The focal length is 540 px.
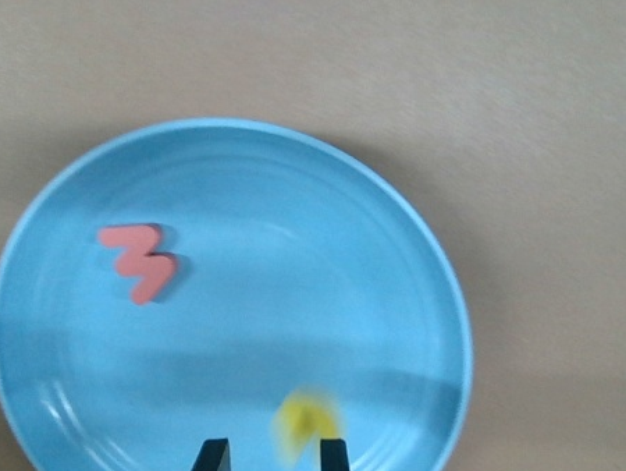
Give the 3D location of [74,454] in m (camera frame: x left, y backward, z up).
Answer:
(0.108, -0.236, -0.099)

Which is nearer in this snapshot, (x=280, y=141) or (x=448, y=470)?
(x=280, y=141)

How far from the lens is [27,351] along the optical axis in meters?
0.226

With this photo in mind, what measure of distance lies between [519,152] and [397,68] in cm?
5.9

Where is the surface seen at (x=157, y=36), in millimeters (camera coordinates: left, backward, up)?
(62, -218, 79)

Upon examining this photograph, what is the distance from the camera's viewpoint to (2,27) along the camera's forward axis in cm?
22.1

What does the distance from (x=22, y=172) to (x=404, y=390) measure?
0.188m

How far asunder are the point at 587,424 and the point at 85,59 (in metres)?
0.267

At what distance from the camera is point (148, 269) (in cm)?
22.6

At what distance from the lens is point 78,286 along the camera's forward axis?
229 mm

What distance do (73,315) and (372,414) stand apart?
0.451ft

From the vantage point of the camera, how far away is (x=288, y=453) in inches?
9.38

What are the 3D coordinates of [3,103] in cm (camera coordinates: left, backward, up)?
(12.9, -22.6, 5.5)

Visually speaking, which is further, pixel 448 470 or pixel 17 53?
pixel 448 470

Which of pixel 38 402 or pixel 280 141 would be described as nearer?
pixel 280 141

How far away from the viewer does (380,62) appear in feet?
0.706

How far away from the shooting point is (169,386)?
23.7 cm

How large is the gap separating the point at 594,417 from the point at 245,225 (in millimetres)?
177

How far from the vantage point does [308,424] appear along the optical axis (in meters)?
0.236

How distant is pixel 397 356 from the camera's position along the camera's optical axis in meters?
0.226

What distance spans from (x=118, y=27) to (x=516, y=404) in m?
0.232
